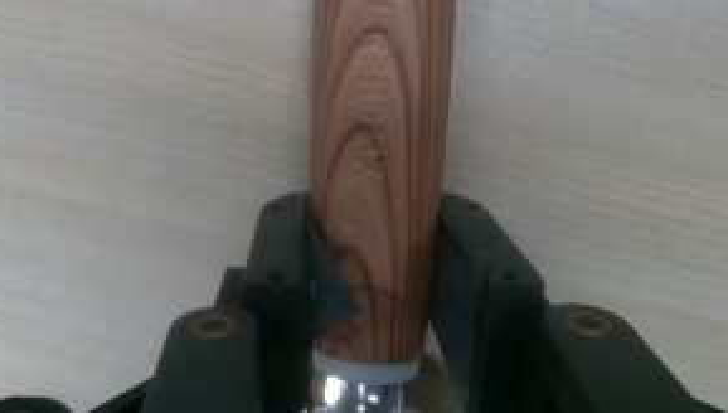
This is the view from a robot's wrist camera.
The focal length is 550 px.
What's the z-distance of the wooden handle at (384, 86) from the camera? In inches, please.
roughly 3.3 in
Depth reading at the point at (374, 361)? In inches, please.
roughly 3.7 in
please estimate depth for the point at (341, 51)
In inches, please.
roughly 3.2 in
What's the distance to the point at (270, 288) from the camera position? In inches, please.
roughly 2.8 in
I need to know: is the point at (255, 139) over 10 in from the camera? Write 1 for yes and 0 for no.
0
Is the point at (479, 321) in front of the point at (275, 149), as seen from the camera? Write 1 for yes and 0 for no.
1
